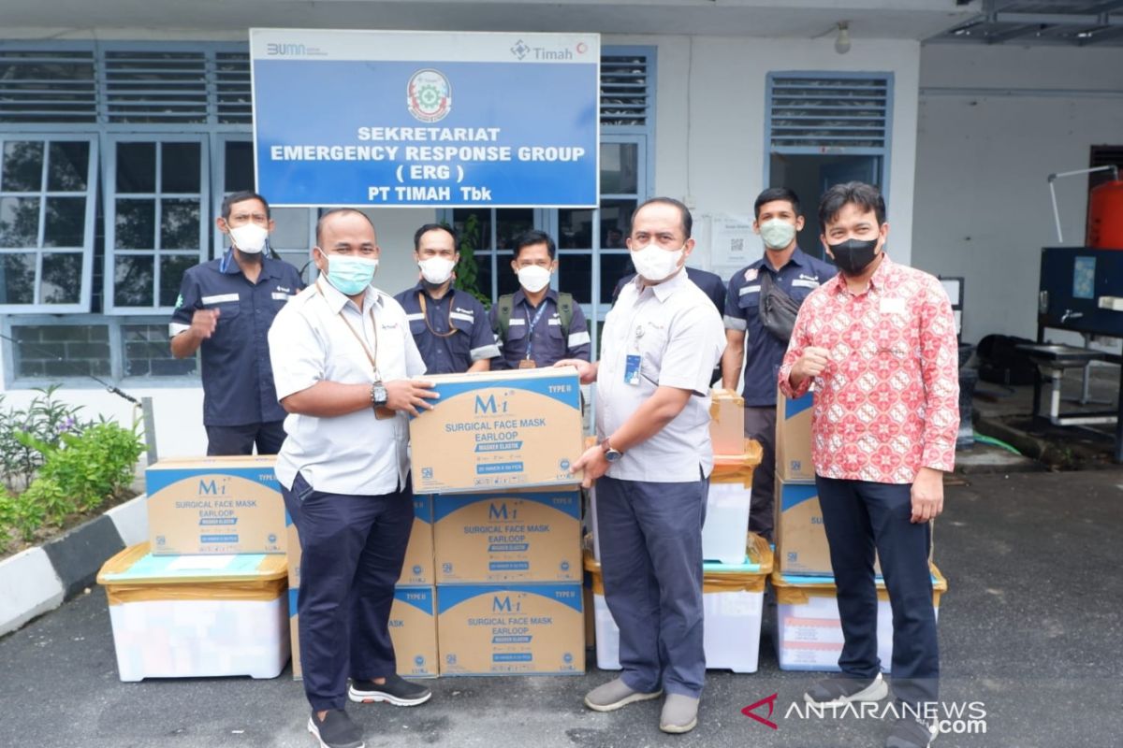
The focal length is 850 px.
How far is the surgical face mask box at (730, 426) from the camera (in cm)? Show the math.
Opposite edges: (724, 389), (729, 455)
Physical span: about 23.6 cm
Span in pixels = sqrt((729 - 724)^2 + (455 - 389)^2) = 66 px
Distance from the camera = focal length * physical span / span in pixels = 850 * 23.6 / 66 = 303.9 cm
